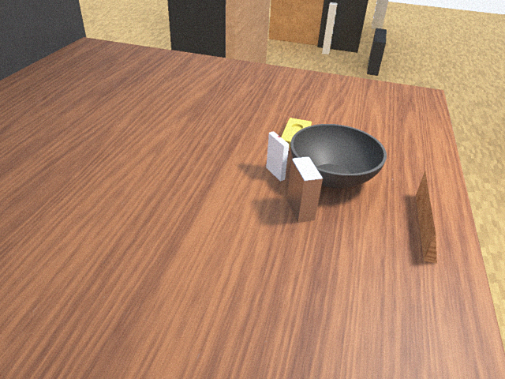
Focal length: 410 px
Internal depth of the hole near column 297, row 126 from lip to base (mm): 6 mm
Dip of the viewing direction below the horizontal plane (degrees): 38°
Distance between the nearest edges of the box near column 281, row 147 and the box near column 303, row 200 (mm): 48 mm
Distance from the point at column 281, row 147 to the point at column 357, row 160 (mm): 145 mm
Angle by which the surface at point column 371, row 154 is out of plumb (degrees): 30°
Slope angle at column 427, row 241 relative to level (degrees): 90°
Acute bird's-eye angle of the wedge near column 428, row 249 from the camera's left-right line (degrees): 77°
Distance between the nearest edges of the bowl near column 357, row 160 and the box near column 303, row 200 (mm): 5 mm
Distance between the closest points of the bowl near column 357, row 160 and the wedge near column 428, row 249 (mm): 60 mm
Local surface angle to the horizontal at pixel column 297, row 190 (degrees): 90°
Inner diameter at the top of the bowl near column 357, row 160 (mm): 141 mm
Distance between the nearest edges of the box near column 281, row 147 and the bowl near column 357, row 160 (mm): 6 mm
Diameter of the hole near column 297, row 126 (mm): 22 mm
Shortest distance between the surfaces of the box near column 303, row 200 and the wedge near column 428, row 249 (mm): 149 mm
